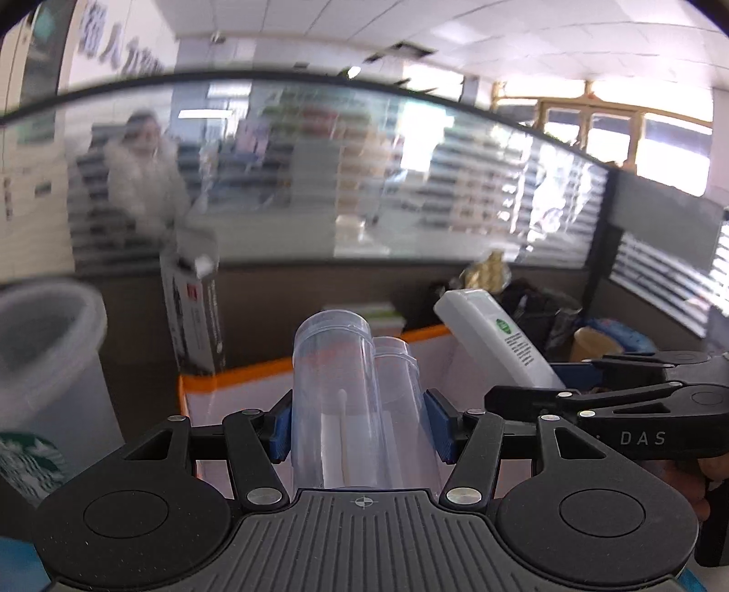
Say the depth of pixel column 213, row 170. 31.2 cm
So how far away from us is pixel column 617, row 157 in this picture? 289.1 cm
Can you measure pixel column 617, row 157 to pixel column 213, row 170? 441.9 cm
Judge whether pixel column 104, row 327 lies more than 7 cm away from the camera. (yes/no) yes
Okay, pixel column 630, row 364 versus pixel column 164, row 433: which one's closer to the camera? pixel column 164, row 433
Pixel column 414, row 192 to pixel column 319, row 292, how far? 17.1 cm
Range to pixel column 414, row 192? 39.8 cm
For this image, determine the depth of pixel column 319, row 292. 41.5 cm
